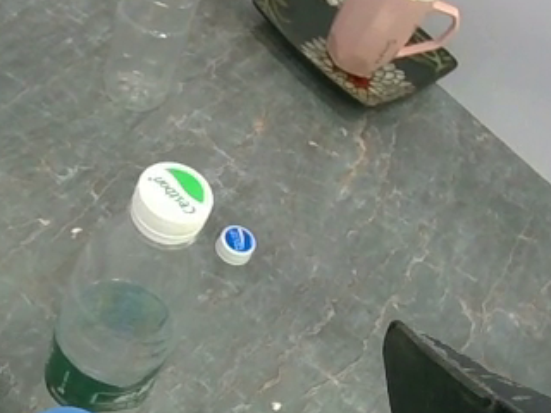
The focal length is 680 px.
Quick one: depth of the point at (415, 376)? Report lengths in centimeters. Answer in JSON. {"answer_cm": 13.1}
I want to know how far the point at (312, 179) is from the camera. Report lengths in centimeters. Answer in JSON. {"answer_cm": 65.2}
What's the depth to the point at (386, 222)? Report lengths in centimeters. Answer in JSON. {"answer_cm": 65.3}
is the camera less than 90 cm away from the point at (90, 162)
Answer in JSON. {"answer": true}
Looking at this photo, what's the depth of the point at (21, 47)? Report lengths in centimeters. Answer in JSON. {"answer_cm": 61.8}
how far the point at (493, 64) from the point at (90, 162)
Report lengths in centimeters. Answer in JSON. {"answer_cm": 51.3}
